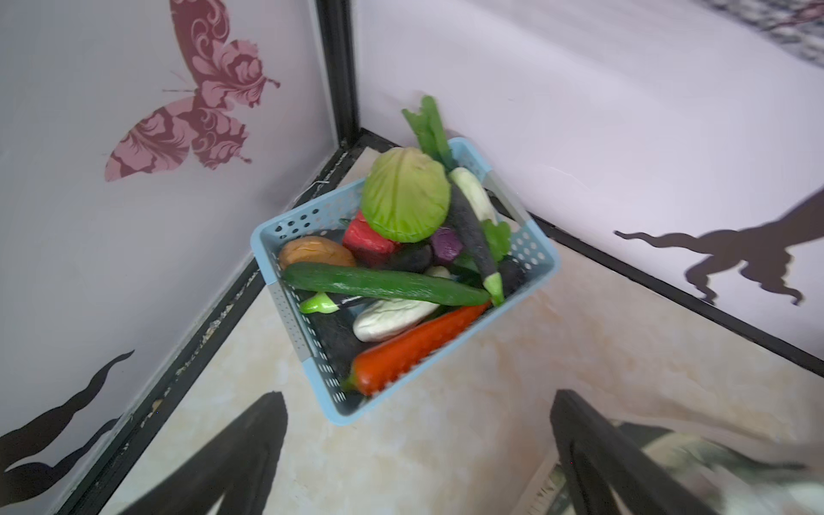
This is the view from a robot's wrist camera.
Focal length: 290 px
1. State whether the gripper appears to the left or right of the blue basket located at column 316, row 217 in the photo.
right
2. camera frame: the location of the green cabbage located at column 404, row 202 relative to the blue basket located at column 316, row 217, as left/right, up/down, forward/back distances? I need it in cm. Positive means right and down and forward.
(+11.0, -0.9, -5.5)
